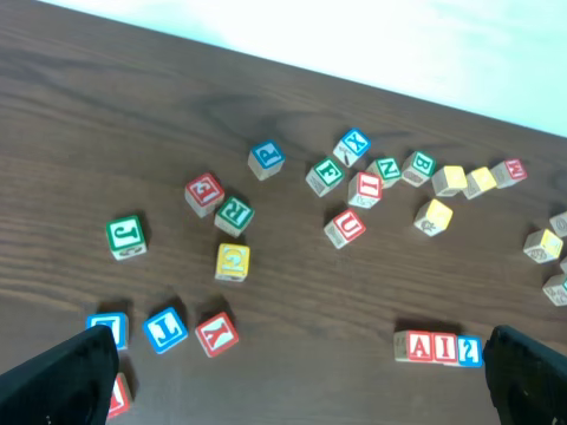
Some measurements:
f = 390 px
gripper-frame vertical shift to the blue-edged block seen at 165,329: Down by 6.8 inches.
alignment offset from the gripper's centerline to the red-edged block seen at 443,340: Right by 6.1 inches, then down by 9.1 inches.
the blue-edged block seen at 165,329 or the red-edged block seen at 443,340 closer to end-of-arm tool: The blue-edged block.
